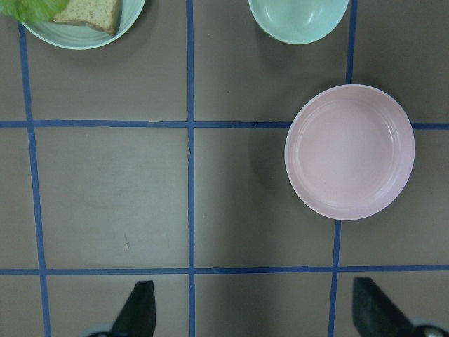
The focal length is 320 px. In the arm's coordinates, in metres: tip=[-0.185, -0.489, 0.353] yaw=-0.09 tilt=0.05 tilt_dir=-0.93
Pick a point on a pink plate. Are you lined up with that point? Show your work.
Pink plate: pixel (349, 144)
Where the gripper would land: (226, 173)
Offset right in the picture ≈ 0.194 m
Offset up in the picture ≈ 0.044 m
Picture right, in the arm's axes = (cos(yaw), sin(yaw)) = (cos(-0.09), sin(-0.09)) = (0.996, -0.090)
Picture up, in the arm's axes = (-sin(yaw), cos(yaw)) = (0.090, 0.996)
Move = offset right × picture right + offset up × picture up = 0.194 × (0.996, -0.090) + 0.044 × (0.090, 0.996) = (0.197, 0.026) m
New position = tip + move = (-0.185, -0.489) + (0.197, 0.026) = (0.012, -0.463) m
Distance to move = √(0.197² + 0.026²) = 0.199 m
Lined up (within 0.02 m)? 0.199 ≥ 0.02, so no
